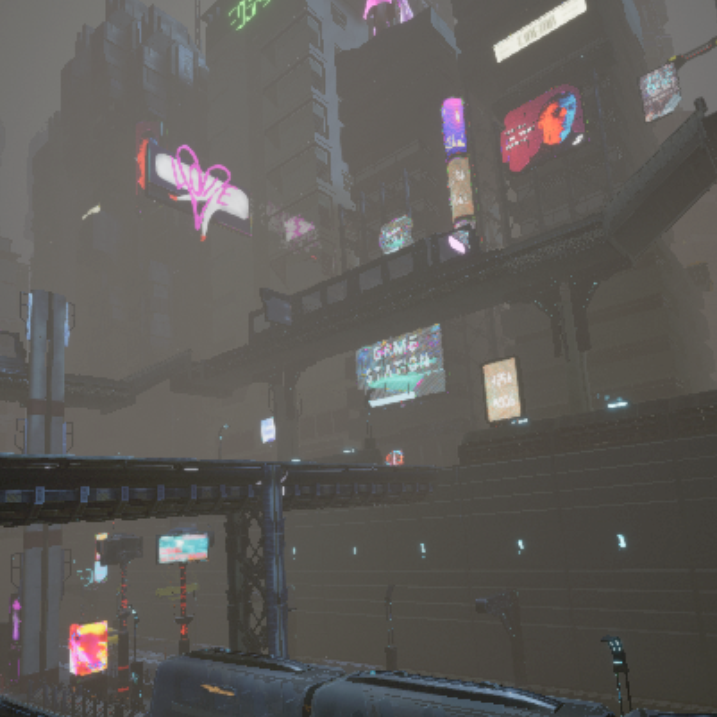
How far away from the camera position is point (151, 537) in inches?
2146

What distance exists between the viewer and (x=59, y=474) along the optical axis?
734 inches

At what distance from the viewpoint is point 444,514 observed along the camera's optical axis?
110 ft

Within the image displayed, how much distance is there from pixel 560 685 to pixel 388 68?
54771 mm

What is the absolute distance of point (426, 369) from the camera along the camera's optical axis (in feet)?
161

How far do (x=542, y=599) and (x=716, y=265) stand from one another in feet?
220

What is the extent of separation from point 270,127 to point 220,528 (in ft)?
175

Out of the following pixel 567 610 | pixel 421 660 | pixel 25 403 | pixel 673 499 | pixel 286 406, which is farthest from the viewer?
pixel 286 406

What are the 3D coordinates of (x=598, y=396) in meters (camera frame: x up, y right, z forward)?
(-2.79, 17.42, 40.24)

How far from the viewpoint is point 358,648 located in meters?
36.3

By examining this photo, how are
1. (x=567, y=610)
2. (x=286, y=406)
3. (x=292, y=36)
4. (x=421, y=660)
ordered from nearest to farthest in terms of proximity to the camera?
1. (x=567, y=610)
2. (x=421, y=660)
3. (x=286, y=406)
4. (x=292, y=36)

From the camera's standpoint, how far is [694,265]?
4625 centimetres

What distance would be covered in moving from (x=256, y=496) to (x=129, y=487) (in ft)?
18.0

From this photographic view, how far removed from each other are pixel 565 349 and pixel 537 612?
14877 millimetres

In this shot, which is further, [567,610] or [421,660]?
[421,660]

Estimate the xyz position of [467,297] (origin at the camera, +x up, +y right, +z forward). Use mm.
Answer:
(3892, 7306, 38073)

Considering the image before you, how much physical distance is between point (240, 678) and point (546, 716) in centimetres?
1394

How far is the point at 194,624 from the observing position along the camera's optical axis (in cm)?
4736

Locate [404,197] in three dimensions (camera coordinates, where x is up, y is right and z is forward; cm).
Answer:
(1396, 427, 5216)

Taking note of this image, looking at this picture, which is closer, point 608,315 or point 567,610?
point 567,610

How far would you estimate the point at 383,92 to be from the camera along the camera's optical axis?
59.1 metres

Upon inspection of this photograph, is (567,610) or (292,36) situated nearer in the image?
(567,610)

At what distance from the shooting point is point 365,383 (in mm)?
53414
